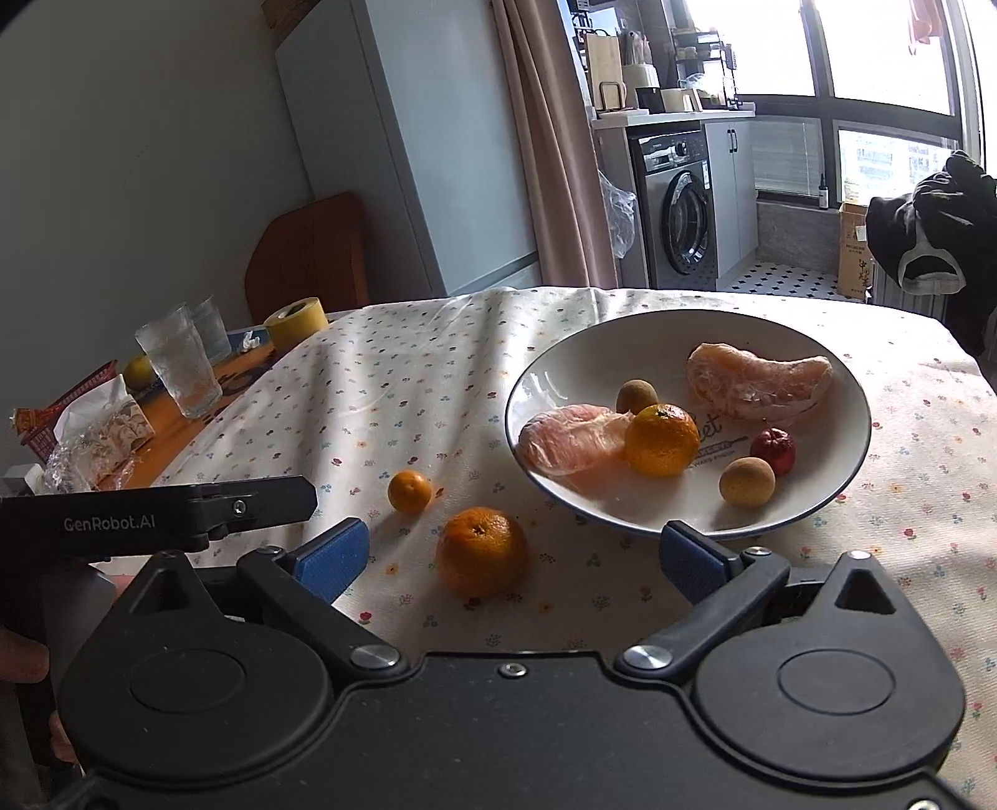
If someone behind the camera can't find the larger orange seen at (482, 549), should I say check to the right or left of the small red fruit seen at (772, 450)?
left
To slide the small red fruit seen at (772, 450) toward the centre of the photo, which side of it should you push on, left or right?
right
